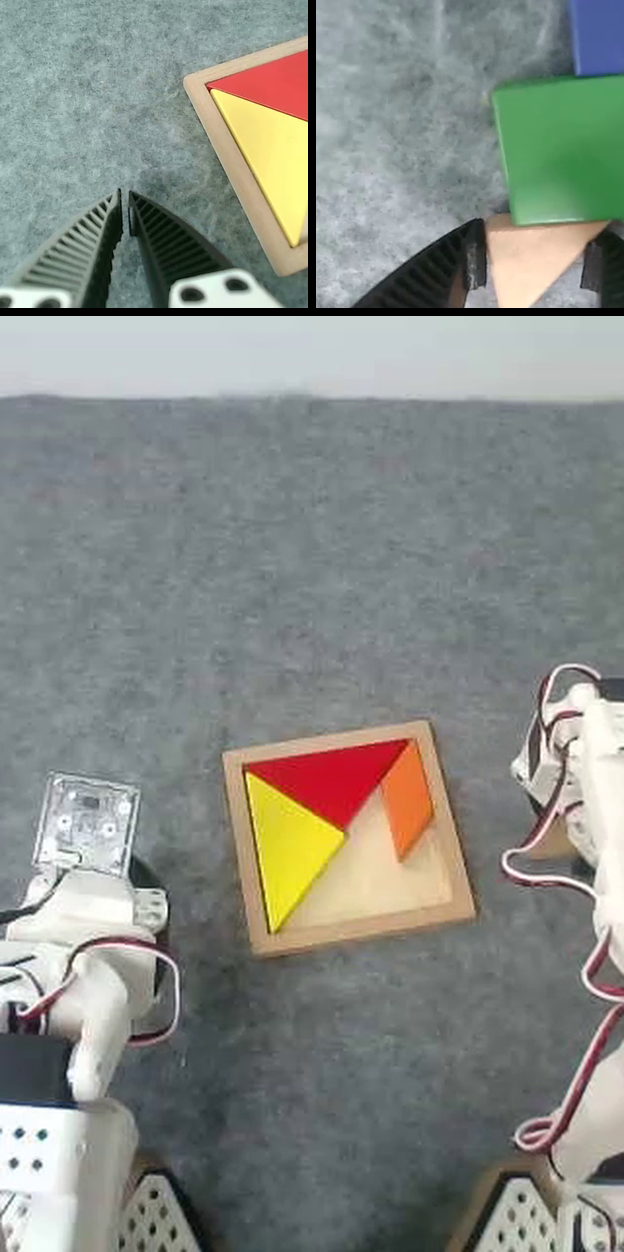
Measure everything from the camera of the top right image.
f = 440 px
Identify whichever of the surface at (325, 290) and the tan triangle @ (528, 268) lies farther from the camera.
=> The surface at (325, 290), by depth.
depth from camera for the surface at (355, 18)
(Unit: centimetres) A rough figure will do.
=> Close to 11 centimetres.
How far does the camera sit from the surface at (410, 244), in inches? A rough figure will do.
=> 5 inches, roughly.
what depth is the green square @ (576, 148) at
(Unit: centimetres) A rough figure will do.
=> That's 10 centimetres.
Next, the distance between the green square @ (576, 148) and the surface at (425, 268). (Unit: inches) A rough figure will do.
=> 2 inches
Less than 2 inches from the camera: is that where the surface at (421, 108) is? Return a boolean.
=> false
